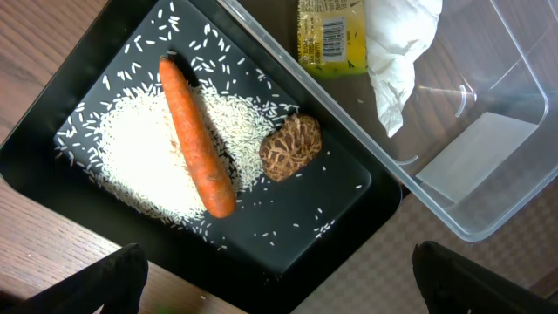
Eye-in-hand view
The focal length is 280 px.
What depth would a depth sensor at the camera report for the point at (265, 130), in m? No need to be exact. Just the number.
=> 0.25
Could you check which is nearer to the camera, the point at (30, 159) or the point at (433, 232)?
=> point at (30, 159)
What's the z-distance of the point at (222, 101) from the camera, in m? No need to be exact. Just the number.
=> 0.24
Estimate the real-world distance between the point at (480, 26) and the point at (233, 41). In m, please. No need to be exact. Just the number.
=> 0.23
How far does the camera sit from the point at (239, 249), in m? No need to be exact. Just the number.
=> 0.29
Depth to the point at (480, 26), please. In m, please. No need to be exact. Just the number.
=> 0.26
